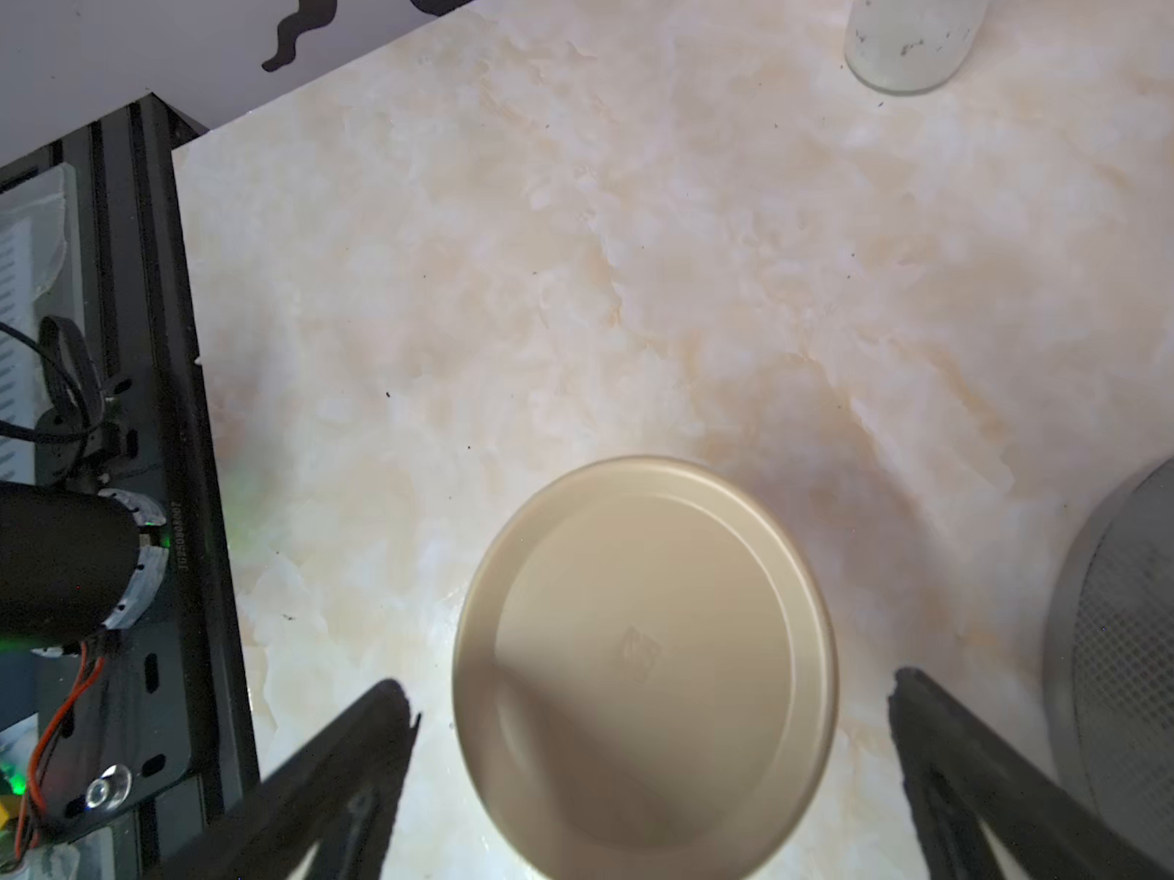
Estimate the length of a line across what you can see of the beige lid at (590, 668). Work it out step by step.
Actual size: about 7.6 cm
Edge pixels: (453, 670), (834, 666)
Size in the image = sqrt((834 - 453)^2 + (670 - 666)^2) = 381 px
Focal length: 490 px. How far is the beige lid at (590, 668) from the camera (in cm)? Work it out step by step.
Depth = focal length * actual size / size in the image = 490 * 7.6 / 381 = 9.8 cm
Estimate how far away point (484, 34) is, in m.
0.319
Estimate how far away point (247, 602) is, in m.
0.232
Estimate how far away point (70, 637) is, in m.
0.210
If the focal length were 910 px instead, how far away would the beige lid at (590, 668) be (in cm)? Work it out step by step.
Depth = focal length * actual size / size in the image = 910 * 7.6 / 381 = 18.2 cm
